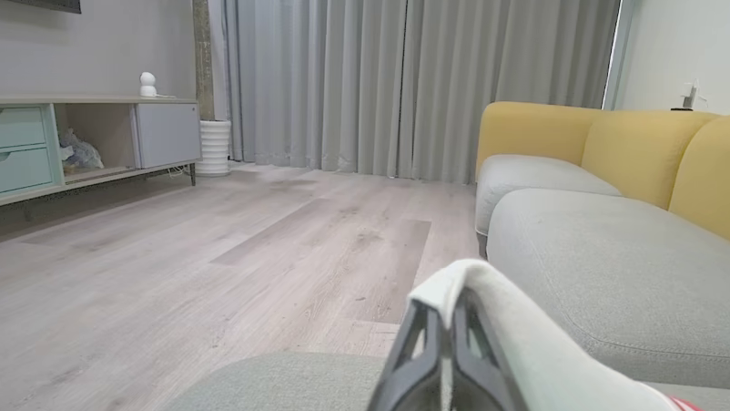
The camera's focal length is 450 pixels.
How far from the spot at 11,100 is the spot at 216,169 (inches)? Approx. 60.8 in.
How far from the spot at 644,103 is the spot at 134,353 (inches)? Approx. 109.7 in.
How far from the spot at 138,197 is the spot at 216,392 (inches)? Approx. 96.7 in.
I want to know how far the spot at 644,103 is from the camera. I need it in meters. Approx. 2.502 m.
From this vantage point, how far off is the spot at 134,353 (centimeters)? Approx. 107.4 cm.
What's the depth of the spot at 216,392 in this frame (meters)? Approx. 0.373 m.
